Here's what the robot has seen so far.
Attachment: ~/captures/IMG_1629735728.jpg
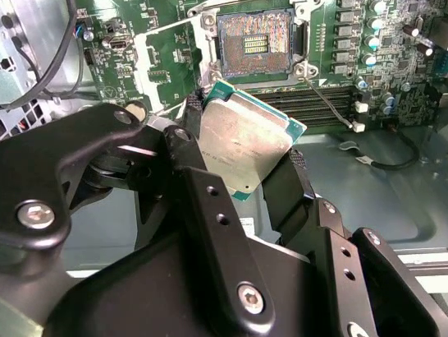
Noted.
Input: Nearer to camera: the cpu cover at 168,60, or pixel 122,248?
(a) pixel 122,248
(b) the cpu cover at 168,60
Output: a
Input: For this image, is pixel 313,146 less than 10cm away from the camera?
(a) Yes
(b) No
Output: b
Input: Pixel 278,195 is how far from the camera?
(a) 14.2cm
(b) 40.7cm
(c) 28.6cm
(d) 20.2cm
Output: a
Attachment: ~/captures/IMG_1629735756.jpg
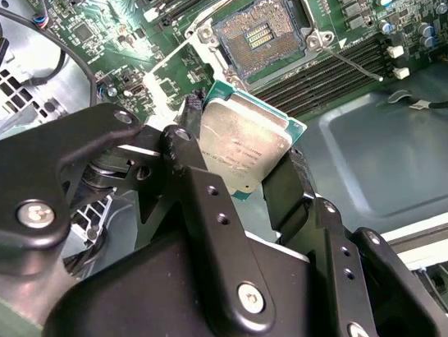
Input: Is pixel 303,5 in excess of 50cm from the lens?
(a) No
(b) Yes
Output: a
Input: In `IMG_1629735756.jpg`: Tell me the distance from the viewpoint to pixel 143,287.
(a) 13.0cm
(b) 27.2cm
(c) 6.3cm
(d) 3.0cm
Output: c
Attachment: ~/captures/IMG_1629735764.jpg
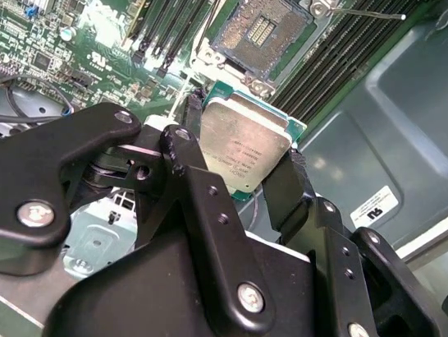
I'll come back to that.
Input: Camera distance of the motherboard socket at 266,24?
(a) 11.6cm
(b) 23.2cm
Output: b
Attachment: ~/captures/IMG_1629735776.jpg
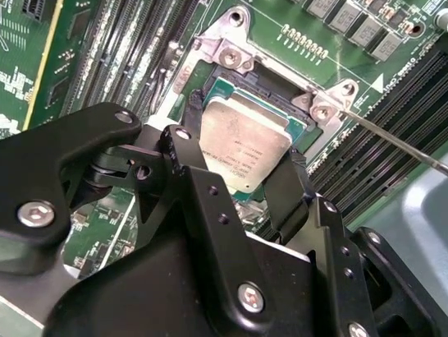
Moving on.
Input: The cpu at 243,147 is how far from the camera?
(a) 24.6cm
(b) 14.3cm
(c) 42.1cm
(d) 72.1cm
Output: b
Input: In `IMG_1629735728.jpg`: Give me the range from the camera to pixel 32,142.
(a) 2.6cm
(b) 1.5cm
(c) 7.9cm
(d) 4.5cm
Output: c
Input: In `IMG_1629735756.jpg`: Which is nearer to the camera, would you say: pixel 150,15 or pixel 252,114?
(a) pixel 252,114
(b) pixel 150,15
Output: a
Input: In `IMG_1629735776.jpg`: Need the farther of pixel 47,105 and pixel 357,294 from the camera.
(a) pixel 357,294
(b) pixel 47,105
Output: b
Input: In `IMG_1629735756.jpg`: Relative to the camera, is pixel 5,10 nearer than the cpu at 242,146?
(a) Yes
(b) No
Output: b
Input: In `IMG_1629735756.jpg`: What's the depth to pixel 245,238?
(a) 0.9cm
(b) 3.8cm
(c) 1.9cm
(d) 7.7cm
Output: d
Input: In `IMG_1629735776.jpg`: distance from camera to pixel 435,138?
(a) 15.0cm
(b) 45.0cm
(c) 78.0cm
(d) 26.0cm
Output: a
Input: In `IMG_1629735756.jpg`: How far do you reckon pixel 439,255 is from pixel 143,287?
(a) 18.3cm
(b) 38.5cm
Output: a
